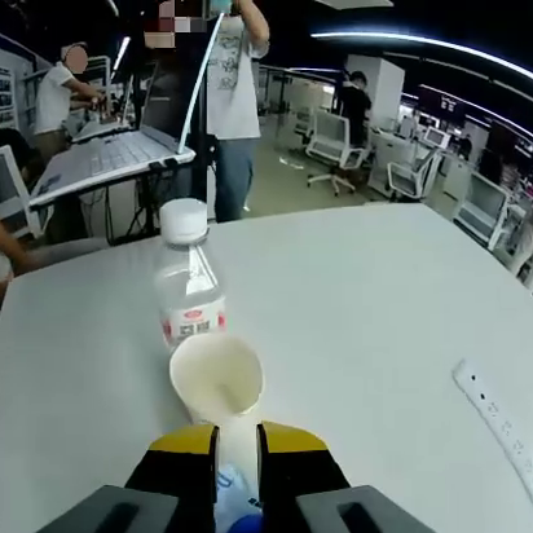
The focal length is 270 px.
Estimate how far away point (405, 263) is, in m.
0.448
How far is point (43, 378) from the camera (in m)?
0.252
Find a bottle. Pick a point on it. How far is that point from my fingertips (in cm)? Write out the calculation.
Where the fingertips would meet: pixel (253, 413), depth ≈ 12.8 cm
Bottle: pixel (186, 274), depth ≈ 18.3 cm
Ahead = object depth - fingertip depth = 18.3 - 12.8 = 5.5 cm
Right of the fingertips ≈ -4.1 cm
Down from the fingertips ≈ -7.3 cm
Distance = √(ahead² + right² + down²) = √(5.5² + (-4.1)² + (-7.3)²) = 10.0 cm
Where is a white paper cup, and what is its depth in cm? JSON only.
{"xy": [215, 371], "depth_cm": 22.7}
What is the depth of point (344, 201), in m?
2.578
